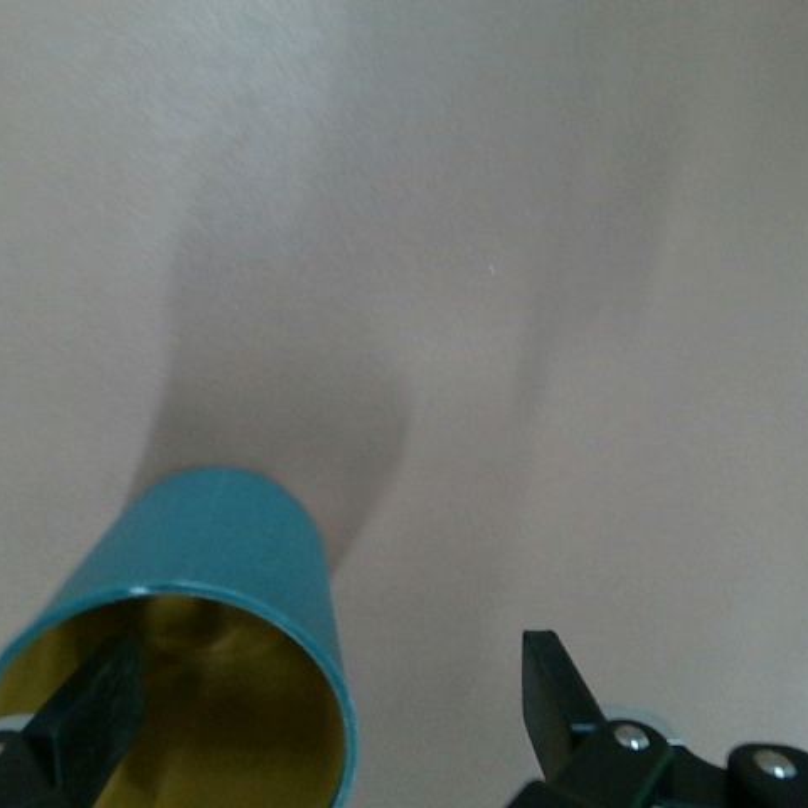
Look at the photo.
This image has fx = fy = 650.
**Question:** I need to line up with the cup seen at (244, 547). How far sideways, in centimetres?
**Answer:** left 1.9

